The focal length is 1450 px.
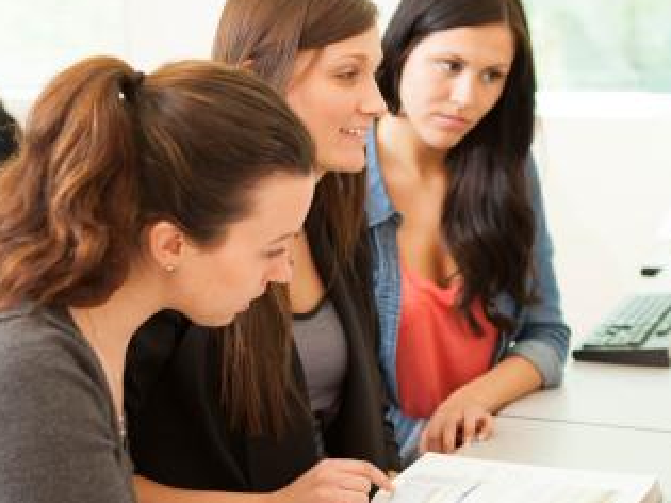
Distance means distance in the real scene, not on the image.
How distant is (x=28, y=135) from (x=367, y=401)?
2.37 ft

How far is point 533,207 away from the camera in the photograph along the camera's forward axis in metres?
2.32

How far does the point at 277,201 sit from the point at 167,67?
161 mm

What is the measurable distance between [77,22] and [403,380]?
3127mm

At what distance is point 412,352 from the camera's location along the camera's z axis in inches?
87.9

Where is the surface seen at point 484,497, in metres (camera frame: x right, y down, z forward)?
(0.16, 0.27, 1.57)

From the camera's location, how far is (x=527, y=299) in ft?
7.49

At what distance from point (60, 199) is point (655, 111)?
3.30 m

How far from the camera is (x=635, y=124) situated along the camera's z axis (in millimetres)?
4191

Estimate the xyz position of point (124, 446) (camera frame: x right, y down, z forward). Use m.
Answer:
(-0.20, 0.19, 1.42)

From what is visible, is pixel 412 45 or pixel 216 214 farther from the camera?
pixel 412 45

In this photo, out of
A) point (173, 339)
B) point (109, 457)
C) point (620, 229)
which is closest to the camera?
point (109, 457)

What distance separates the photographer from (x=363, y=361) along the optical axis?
1874 millimetres

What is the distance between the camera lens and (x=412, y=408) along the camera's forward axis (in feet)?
7.43

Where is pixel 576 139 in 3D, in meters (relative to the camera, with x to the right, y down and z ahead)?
(0.71, -0.33, 4.28)

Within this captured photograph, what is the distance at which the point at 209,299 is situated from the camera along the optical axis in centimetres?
134

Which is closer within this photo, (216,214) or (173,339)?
(216,214)

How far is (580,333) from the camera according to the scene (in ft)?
14.4

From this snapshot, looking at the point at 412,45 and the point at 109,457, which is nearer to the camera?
the point at 109,457

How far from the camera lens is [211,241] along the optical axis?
1.31 meters

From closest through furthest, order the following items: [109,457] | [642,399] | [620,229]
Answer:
1. [109,457]
2. [642,399]
3. [620,229]

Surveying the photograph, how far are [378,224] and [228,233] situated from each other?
0.92 meters

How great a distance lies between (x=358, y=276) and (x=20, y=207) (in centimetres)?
74
